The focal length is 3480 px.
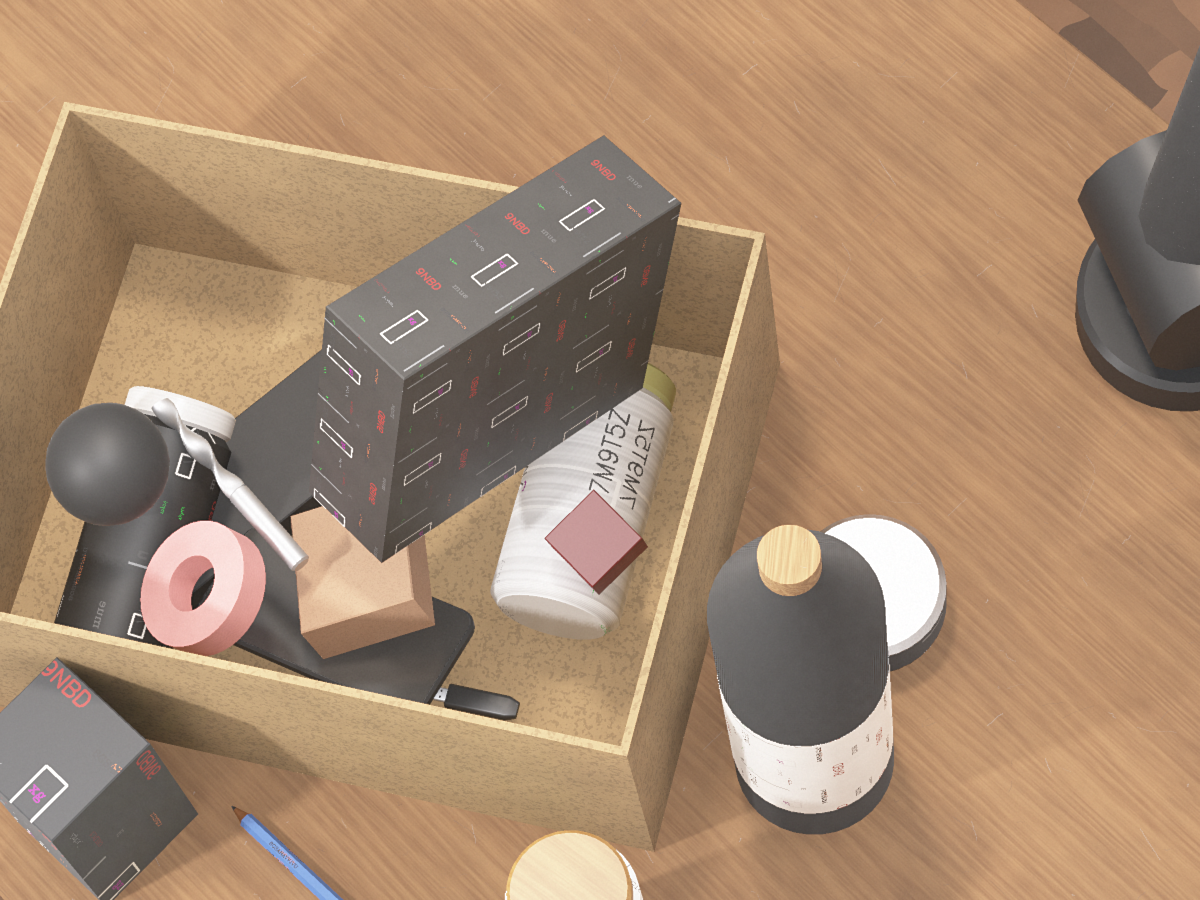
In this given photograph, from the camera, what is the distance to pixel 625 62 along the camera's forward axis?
6.899ft

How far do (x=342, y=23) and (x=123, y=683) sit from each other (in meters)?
0.479

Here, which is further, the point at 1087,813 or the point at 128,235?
the point at 128,235

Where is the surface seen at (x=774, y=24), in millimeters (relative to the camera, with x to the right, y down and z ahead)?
(105, -257, 2103)

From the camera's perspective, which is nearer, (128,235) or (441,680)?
(441,680)

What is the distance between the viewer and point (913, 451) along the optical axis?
1.986 m

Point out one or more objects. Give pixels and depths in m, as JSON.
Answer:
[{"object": "block", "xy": [596, 542], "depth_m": 1.861}, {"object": "ball", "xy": [107, 464], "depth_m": 1.852}]

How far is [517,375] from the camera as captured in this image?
1.808 metres

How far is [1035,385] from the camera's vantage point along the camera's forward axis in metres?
1.995

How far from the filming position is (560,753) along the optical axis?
177.8 cm

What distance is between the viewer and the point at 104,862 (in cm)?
188.2

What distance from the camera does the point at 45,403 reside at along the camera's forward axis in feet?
6.515

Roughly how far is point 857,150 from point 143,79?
1.443 ft

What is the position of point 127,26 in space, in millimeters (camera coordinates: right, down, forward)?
(-291, -261, 2146)

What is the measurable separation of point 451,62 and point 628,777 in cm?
53.0

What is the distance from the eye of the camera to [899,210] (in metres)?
2.047

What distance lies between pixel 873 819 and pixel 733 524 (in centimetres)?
18.5
